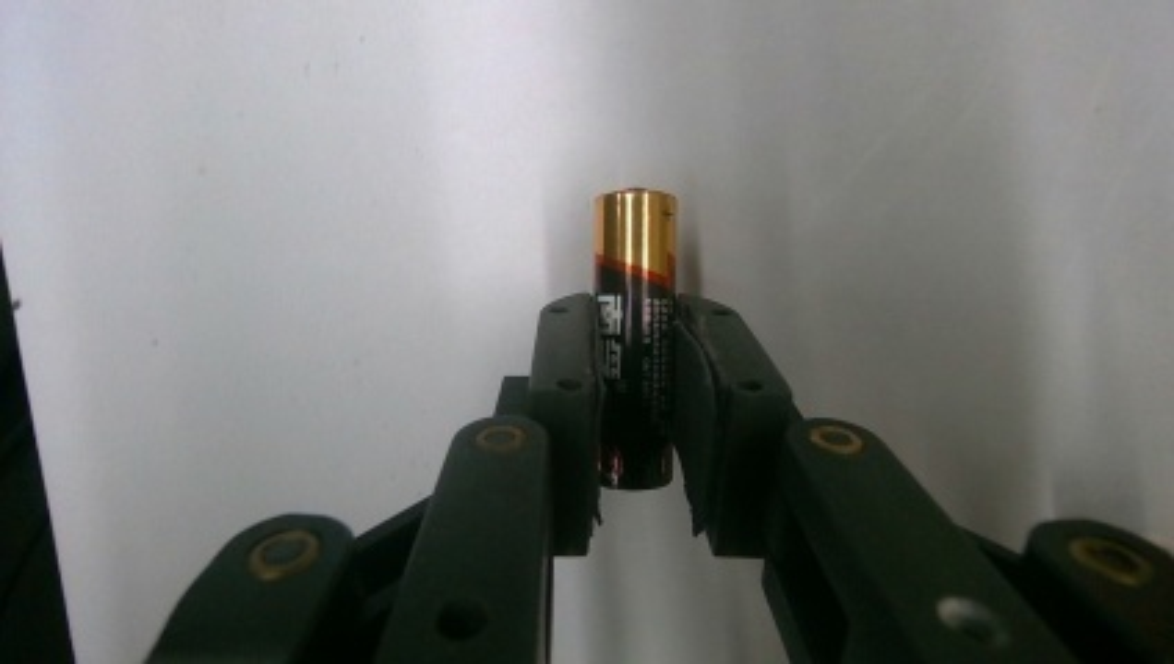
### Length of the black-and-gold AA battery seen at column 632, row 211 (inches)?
My estimate is 1.8 in.

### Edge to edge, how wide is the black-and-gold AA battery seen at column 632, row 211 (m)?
0.010 m, roughly.

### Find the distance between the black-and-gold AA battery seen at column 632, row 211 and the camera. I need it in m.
I'd say 0.084 m.

